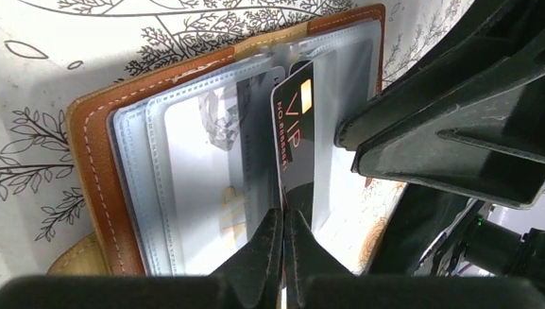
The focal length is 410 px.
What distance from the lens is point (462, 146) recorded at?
16.3 centimetres

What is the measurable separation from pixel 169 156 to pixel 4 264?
0.051 m

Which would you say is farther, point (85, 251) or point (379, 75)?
point (379, 75)

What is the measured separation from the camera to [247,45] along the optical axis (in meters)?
0.141

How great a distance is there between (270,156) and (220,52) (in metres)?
0.049

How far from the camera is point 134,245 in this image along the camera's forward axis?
122 millimetres

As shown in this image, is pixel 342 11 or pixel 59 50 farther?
pixel 342 11

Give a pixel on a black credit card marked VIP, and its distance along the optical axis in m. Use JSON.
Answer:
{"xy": [295, 125], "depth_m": 0.160}

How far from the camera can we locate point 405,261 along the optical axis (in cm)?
30.6

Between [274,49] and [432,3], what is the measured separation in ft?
0.469

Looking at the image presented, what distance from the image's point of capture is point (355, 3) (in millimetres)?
183

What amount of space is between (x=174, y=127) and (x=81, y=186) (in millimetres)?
30

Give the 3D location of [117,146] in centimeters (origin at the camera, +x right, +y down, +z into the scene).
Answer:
(-4.0, -0.2, 10.6)

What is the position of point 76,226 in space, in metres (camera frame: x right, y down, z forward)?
(-0.057, 0.021, 0.120)

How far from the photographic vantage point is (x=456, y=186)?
168 millimetres

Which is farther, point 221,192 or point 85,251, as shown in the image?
point 221,192

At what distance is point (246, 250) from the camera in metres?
0.099

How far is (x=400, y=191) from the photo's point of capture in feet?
1.030
